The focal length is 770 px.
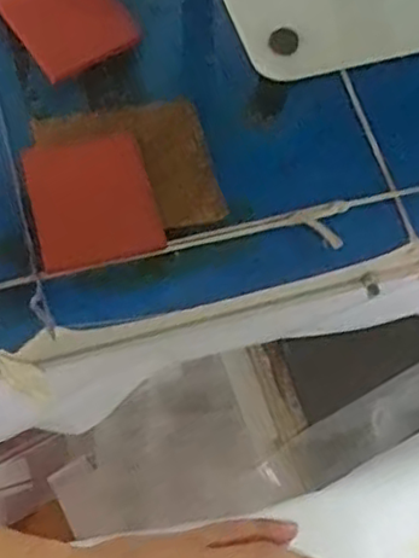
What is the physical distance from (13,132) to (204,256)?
0.155m

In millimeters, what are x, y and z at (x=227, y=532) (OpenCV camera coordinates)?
(10, 150, 454)

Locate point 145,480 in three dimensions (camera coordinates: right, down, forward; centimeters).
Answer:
(-8.0, 25.0, 93.9)

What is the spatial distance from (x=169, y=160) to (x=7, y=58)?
151 mm

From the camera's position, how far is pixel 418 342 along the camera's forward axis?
0.638 m

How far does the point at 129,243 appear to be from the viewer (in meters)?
0.477

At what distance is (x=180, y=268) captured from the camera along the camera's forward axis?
48.8 centimetres

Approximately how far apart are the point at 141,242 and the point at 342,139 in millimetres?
170

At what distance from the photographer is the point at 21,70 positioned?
54.5 centimetres

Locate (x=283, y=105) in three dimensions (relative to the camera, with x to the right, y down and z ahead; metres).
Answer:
(0.048, -0.118, 0.547)

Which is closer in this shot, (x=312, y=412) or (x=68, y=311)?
(x=68, y=311)

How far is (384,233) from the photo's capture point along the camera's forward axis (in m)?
0.512

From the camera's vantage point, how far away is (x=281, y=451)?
1.968ft

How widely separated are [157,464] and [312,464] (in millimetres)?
379

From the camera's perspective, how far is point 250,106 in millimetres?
553

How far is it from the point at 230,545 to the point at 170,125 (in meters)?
0.270

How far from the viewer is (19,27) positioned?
0.568 metres

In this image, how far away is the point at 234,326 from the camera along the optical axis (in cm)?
54.6
